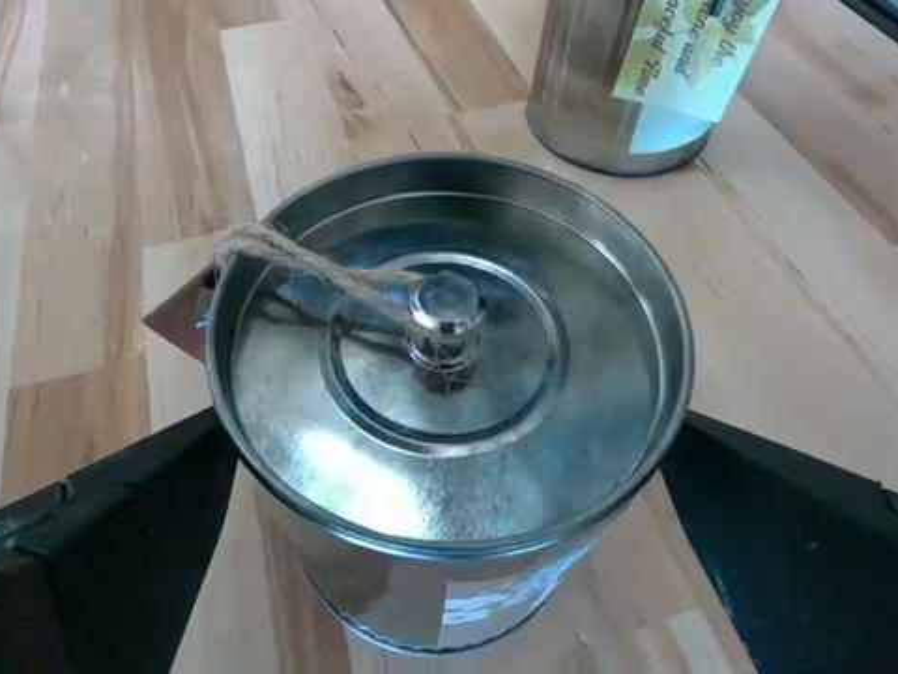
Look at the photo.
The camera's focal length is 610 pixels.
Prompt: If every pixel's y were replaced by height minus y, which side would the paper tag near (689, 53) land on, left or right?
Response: right

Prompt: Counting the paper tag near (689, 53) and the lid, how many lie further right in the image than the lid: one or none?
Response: one

